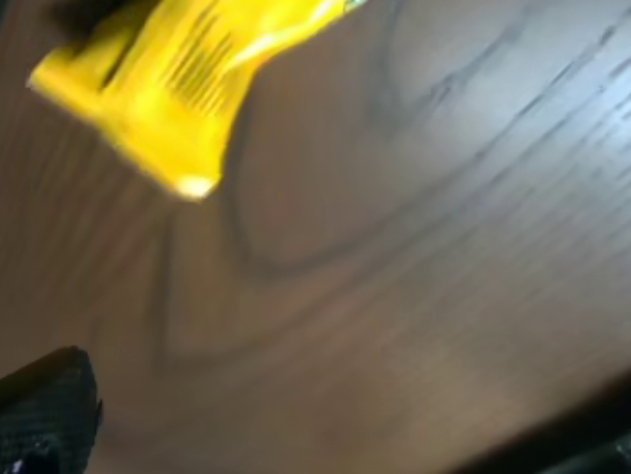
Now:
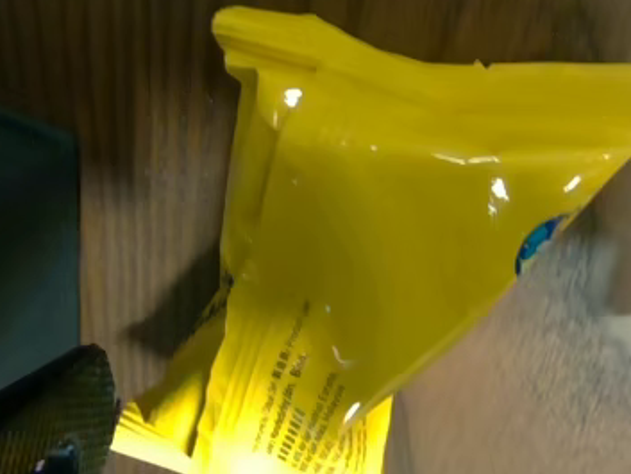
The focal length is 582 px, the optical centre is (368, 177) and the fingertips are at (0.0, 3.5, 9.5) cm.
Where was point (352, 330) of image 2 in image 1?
[251, 5]
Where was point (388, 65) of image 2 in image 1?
out of view
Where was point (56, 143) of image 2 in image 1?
out of view
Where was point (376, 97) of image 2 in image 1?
out of view
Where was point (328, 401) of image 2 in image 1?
[221, 50]
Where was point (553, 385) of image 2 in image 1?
[350, 109]
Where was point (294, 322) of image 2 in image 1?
out of view
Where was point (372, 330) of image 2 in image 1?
[264, 7]
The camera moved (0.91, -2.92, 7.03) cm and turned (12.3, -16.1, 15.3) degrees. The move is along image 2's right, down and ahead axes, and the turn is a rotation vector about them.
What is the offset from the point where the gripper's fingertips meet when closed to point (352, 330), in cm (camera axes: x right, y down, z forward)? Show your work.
In image 1: (251, 5)
Lens distortion: small
Corrected for the turn = (251, 5) rotated by (-12.3, 16.1, -15.3) degrees = (393, 150)
Disparity in y = 150 - 330 = -180 px
Pixels from centre = 150 - 177 = -27 px
Depth = (focal length * move down - pixels from centre * move ahead) / disparity = (582 * (-2.92) - (-27) * 7.03) / (-180) = (-1699.44 - (-189.81)) / (-180) = -1509.63 / (-180) = 8.4 cm
Right of the camera = (x - centre x) * depth / focal length = (352 - 368) * 8.4 / 582 = -0.2 cm
Down from the camera = (y - centre y) * depth / focal length = (330 - 177) * 8.4 / 582 = 2.2 cm
Offset = (right, down, depth) - fingertips = (-0.2, 2.2, 8.4) - (0.0, 3.5, 9.5) = (-0.2, -1.3, -1.1) cm
Would closing now pinch that exact spot? maybe
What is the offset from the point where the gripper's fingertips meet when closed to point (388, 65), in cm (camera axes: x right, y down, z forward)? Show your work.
In image 1: out of view, so can't triangulate
Depth ≈ 8.3 cm
Right of the camera = (x - centre x) * depth / focal length = (388 - 368) * 8.3 / 582 = 0.3 cm
Down from the camera = (y - centre y) * depth / focal length = (65 - 177) * 8.3 / 582 = -1.6 cm
Offset = (right, down, depth) - fingertips = (0.3, -1.6, 8.3) - (0.0, 3.5, 9.5) = (0.3, -5.1, -1.2) cm
Would closing now pinch that exact spot? no
